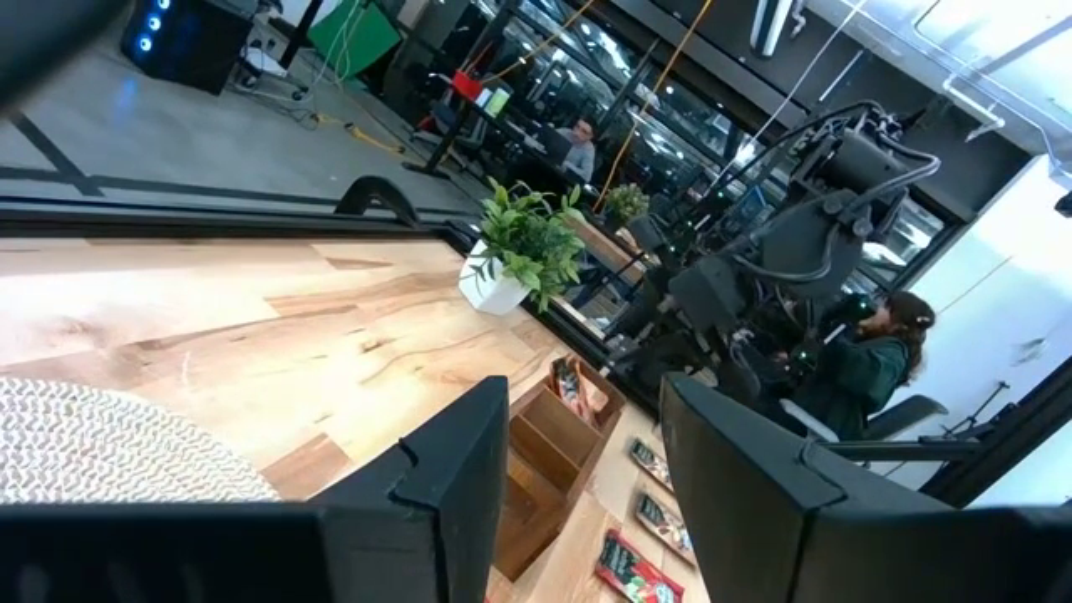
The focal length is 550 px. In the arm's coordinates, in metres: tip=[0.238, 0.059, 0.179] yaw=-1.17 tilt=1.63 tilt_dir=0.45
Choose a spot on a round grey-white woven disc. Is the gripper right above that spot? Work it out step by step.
Round grey-white woven disc: pixel (97, 446)
Where the gripper would land: below the image
Gap right in the image ≈ -0.118 m
Gap up in the image ≈ 0.106 m
Image right, in the arm's axes = (cos(yaw), sin(yaw)) = (cos(-1.17), sin(-1.17)) = (0.390, -0.921)
Image up, in the arm's axes = (-sin(yaw), cos(yaw)) = (0.921, 0.390)
Move = gap right · image right + gap up · image up = -0.118 · (0.390, -0.921) + 0.106 · (0.921, 0.390) = (0.052, 0.150) m
New position = tip + move = (0.238, 0.059) + (0.052, 0.150) = (0.290, 0.209) m
Length of the move = √(0.052² + 0.150²) = 0.159 m
Lined up (within 0.02 m)? 0.159 ≥ 0.02, so no
